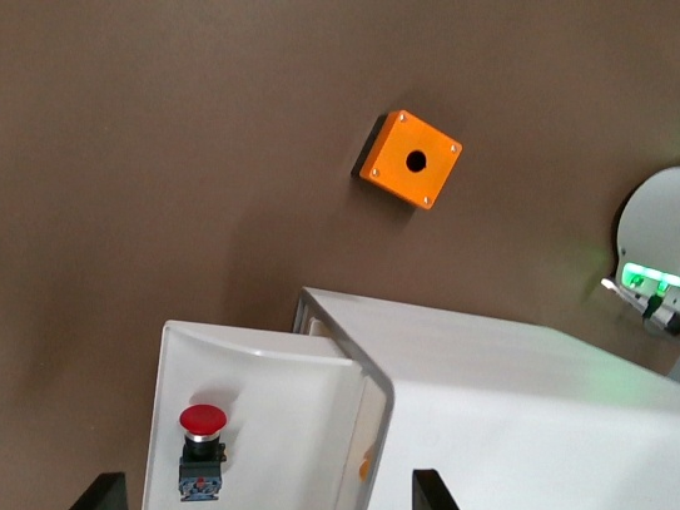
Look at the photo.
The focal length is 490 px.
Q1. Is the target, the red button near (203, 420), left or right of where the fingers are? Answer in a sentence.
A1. To reach the red button near (203, 420), the hand has to go left.

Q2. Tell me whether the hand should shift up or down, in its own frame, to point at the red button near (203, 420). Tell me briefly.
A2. Move down.

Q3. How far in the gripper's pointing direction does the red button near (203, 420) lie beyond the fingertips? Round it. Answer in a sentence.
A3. The forward offset of the red button near (203, 420) from the gripper's fingertips along the gripper's axis is 23 cm.

